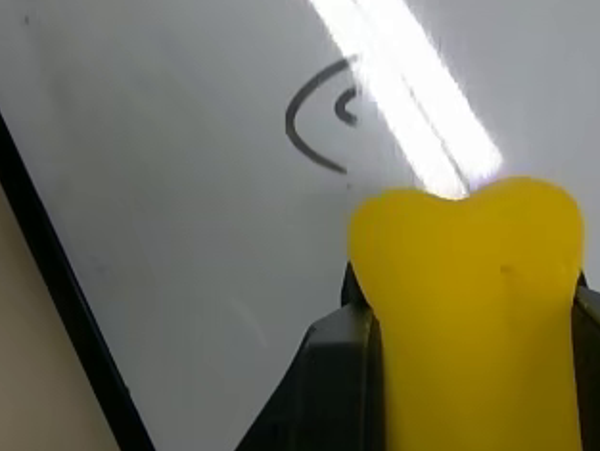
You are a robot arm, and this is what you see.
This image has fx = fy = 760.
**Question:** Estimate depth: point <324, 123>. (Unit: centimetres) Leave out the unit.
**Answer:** 12.7

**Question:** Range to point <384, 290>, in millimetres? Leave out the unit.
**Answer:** 92

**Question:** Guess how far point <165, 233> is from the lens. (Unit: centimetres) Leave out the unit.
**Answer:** 12.5

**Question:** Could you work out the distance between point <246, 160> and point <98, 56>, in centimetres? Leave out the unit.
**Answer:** 3.1

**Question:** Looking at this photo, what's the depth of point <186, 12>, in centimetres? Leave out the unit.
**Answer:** 13.4

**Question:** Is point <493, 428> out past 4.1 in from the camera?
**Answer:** No.

